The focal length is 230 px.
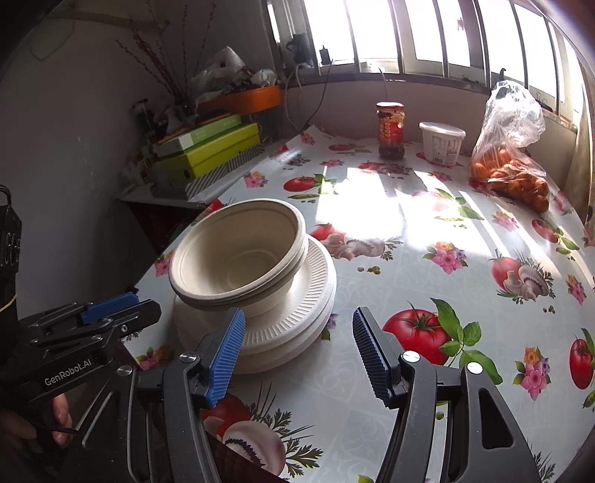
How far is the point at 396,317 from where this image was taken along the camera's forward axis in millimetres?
194

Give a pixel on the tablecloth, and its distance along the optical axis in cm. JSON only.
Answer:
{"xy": [427, 268], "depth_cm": 22.8}

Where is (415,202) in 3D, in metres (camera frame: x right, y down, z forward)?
(0.192, -0.081, 0.329)

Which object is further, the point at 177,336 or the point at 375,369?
the point at 177,336

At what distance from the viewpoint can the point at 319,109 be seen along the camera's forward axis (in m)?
0.661

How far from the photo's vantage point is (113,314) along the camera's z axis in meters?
0.116

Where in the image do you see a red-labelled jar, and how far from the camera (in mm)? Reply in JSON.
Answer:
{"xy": [390, 130], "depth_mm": 434}

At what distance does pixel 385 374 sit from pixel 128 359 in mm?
279

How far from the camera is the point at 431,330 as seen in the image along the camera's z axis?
174mm

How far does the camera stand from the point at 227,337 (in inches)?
3.54

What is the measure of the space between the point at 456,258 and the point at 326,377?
0.203 metres

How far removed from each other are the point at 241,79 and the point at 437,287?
816mm

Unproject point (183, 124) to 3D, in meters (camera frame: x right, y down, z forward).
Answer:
(-0.468, -0.531, 0.754)

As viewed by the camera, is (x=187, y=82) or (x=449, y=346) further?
(x=187, y=82)

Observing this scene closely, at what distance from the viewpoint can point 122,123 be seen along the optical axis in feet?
2.312

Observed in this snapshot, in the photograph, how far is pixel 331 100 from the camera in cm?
62.6

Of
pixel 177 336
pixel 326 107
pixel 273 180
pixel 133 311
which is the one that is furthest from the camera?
pixel 326 107

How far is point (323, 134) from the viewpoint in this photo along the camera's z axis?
662mm

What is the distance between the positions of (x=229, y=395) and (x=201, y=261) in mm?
135

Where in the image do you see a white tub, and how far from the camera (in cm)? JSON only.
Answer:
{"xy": [442, 142], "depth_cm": 39.2}
